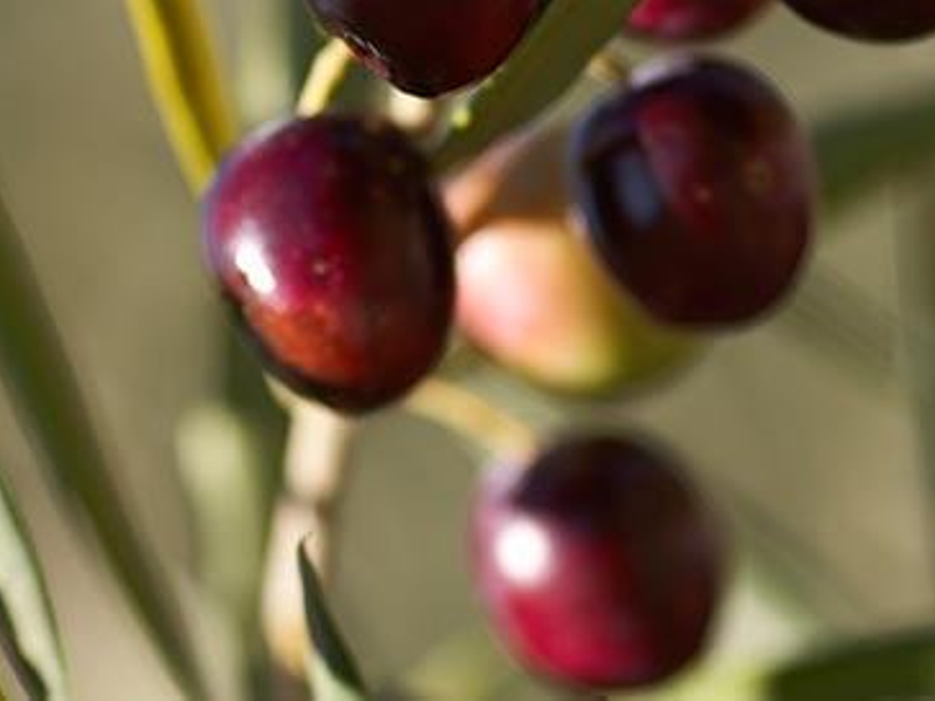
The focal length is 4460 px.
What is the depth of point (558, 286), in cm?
34.8
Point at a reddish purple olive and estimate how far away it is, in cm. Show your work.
Position in the image: (335, 258)
Endpoints: (283, 124), (389, 399)
Span in pixels = √((389 - 283)² + (399 - 124)²) = 295 px
Actual span ≈ 1.9 cm
Distance from the camera = focal length × actual span / span in pixels = 4460 × 1.9 / 295 = 28.7 cm
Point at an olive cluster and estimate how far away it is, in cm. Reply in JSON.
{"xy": [589, 191], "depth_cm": 30.0}
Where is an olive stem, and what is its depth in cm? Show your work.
Position in the image: (471, 417)
Endpoints: (414, 391), (535, 448)
Span in pixels = √((535 - 414)² + (448 - 391)²) = 134 px
Actual span ≈ 1.1 cm
Distance from the camera = focal length × actual span / span in pixels = 4460 × 1.1 / 134 = 36.6 cm
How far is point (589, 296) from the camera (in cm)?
35.5
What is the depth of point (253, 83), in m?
0.36
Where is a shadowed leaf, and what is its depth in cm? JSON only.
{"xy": [584, 11], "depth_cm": 26.6}
